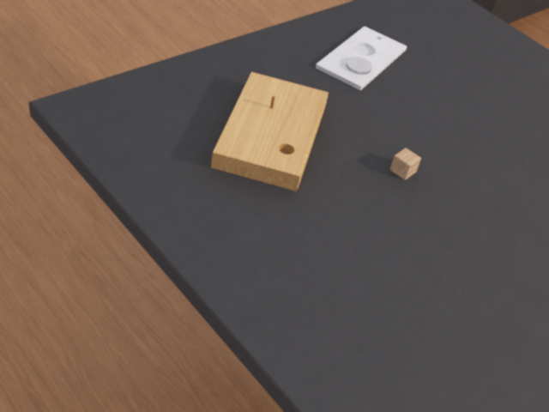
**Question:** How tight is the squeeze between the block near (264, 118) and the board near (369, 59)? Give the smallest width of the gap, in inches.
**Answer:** 3.3

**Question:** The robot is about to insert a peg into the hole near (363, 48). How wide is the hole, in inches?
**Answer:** 1.7

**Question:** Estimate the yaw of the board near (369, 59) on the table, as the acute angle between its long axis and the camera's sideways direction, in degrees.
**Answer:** 56

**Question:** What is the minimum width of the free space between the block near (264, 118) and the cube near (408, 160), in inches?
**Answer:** 4.8

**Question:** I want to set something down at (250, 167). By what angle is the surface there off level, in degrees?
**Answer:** 89

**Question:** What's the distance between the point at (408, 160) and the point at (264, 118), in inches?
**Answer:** 8.7

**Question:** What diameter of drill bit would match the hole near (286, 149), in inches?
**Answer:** 0.9

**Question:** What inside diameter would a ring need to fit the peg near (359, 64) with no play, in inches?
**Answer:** 1.8

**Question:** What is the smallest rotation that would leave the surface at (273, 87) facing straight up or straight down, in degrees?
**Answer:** 0

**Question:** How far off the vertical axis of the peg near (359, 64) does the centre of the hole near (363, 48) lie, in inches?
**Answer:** 2.4

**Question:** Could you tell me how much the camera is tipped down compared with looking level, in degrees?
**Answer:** 44

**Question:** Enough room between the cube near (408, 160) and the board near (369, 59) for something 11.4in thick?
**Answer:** No.

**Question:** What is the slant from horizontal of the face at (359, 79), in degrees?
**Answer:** 1

